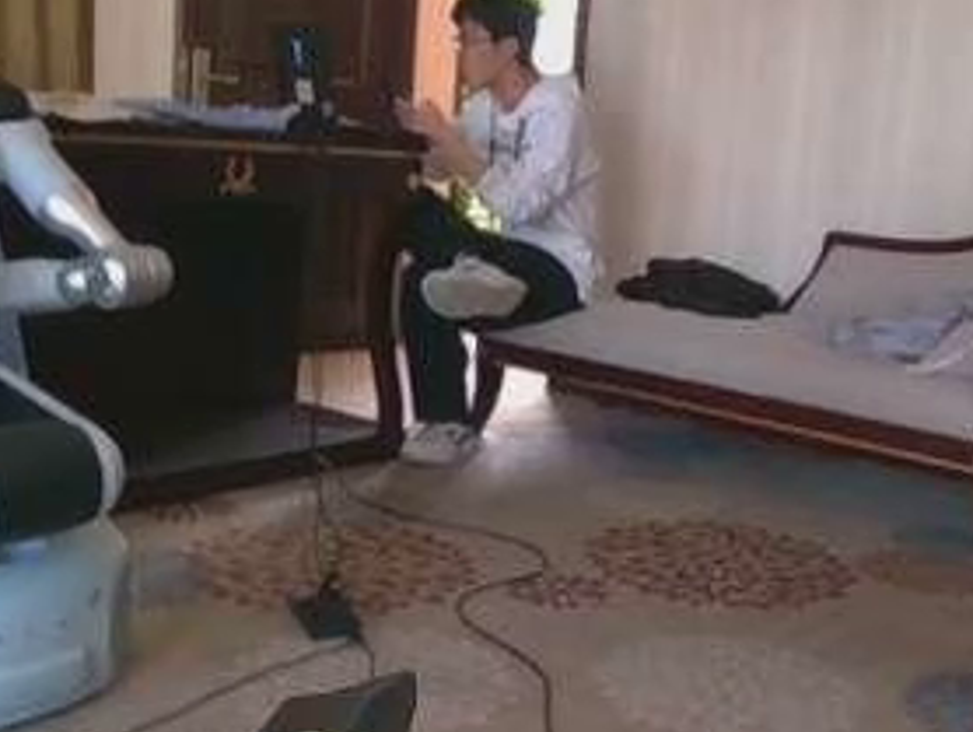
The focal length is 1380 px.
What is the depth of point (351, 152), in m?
3.23
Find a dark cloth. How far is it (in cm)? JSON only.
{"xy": [698, 285], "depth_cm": 406.5}
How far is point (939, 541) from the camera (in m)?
3.28
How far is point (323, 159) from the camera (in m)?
3.16
